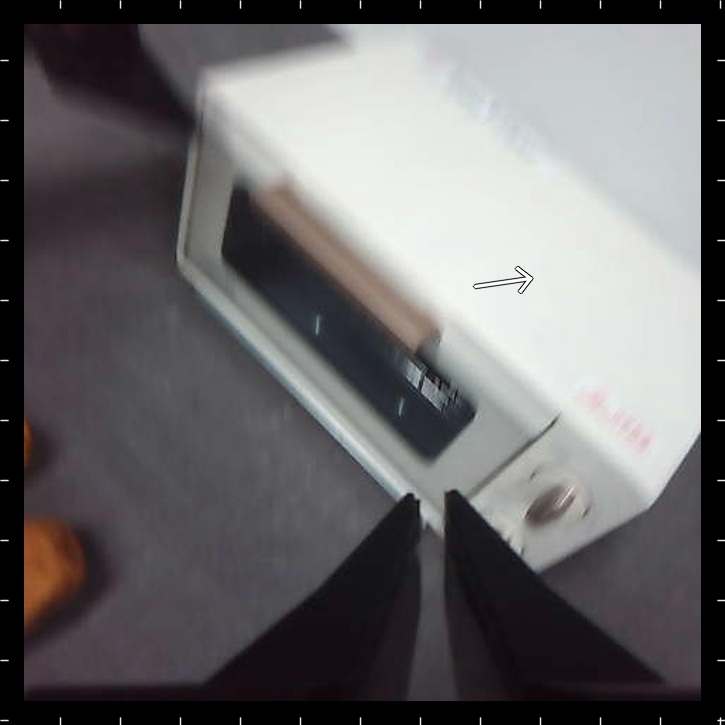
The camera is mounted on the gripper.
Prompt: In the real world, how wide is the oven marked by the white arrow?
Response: 0.349m.

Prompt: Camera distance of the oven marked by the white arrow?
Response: 0.389m.

